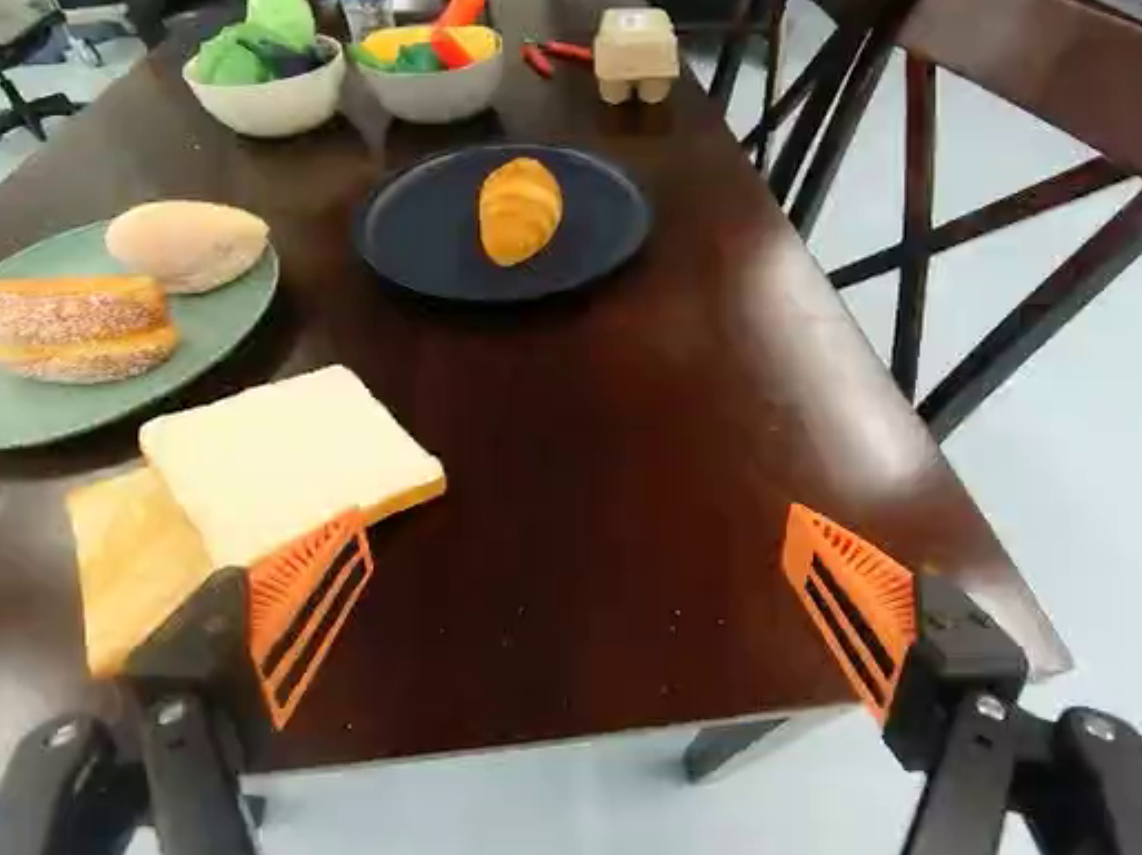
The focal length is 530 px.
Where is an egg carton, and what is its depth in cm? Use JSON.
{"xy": [636, 54], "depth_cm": 59.8}
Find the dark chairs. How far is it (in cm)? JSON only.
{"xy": [1054, 76], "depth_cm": 40.0}
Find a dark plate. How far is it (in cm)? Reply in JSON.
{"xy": [421, 263], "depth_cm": 43.0}
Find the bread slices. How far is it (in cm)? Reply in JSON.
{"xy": [301, 456], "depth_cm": 27.3}
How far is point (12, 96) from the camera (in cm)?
223.7
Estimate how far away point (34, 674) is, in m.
0.23
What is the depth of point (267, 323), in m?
0.39
